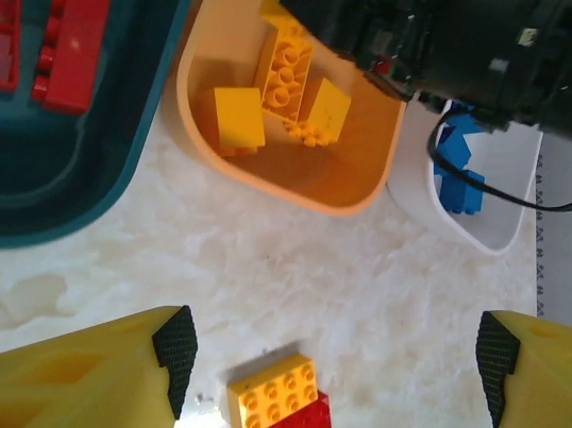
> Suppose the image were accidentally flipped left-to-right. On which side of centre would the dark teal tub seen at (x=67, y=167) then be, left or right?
Right
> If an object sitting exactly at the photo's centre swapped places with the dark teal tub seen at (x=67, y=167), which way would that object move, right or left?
Left
